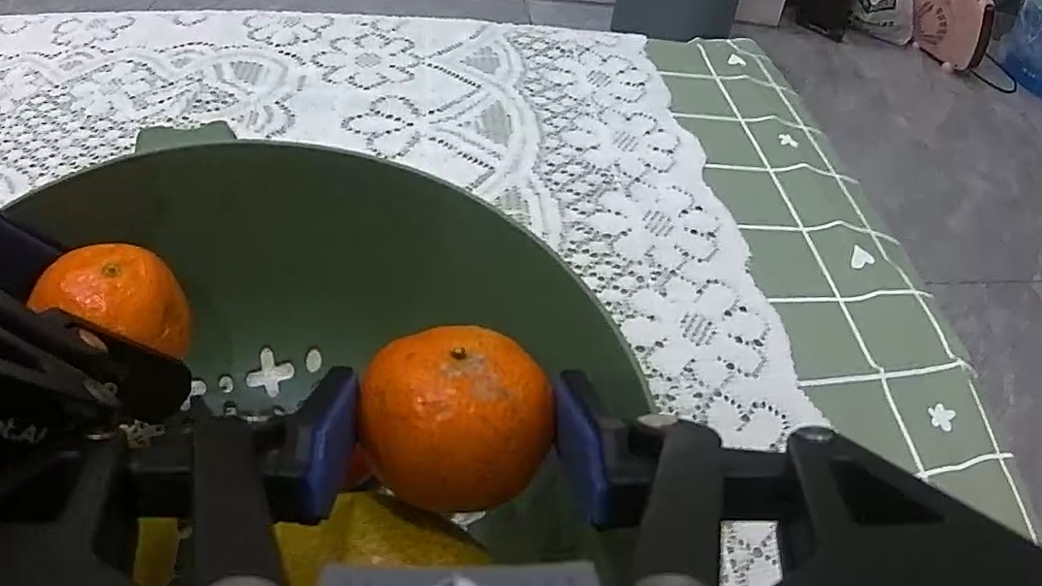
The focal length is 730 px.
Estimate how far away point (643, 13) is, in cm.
136.5
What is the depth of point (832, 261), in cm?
32.1
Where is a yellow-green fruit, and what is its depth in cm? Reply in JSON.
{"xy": [370, 530], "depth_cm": 12.9}
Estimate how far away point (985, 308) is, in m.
0.919
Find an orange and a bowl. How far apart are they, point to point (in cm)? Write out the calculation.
Orange: pixel (456, 416), depth ≈ 12.2 cm
Bowl: pixel (305, 258), depth ≈ 22.9 cm
Difference in the image plane ≈ 5.3 cm
Depth difference = 22.9 - 12.2 = 10.7 cm
Straight-line distance = √(difference in the image plane² + depth difference²) = √(5.3² + 10.7²) = 11.9 cm
